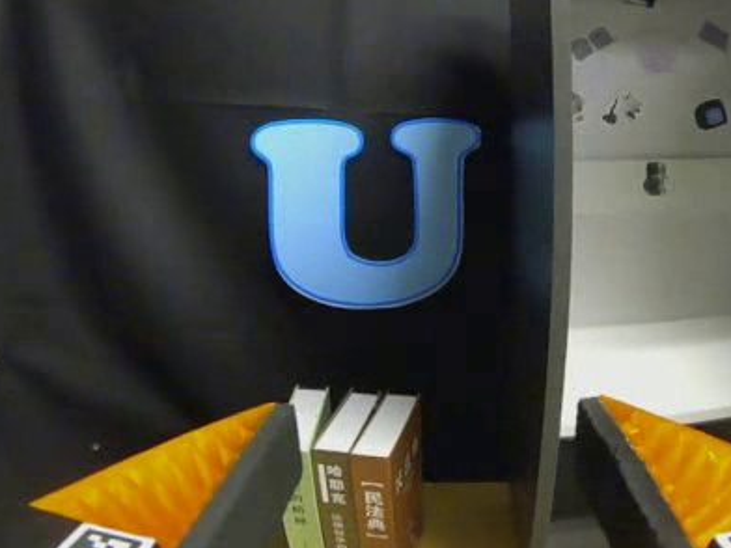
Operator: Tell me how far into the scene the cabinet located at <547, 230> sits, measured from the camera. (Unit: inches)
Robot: 17.6 inches
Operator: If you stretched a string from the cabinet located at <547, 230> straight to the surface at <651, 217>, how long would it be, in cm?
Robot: 33.3 centimeters
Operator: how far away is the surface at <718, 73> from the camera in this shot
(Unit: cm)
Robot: 64.2 centimeters
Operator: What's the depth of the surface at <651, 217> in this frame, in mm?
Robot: 693 millimeters
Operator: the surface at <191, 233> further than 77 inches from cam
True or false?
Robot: false
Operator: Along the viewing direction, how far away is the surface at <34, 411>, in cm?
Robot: 85.0 centimeters
